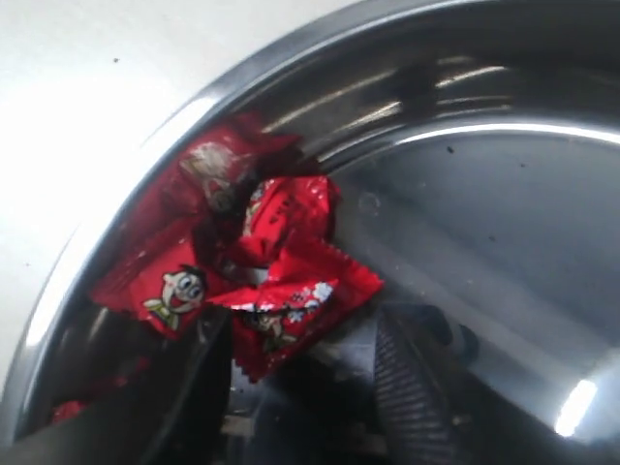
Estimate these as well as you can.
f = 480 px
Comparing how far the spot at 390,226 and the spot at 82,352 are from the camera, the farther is the spot at 390,226.
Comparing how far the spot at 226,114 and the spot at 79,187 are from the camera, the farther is the spot at 79,187.
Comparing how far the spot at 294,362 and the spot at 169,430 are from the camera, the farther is the spot at 294,362.
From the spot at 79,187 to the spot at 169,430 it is 0.116 metres.
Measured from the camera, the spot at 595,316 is 0.122 metres away.
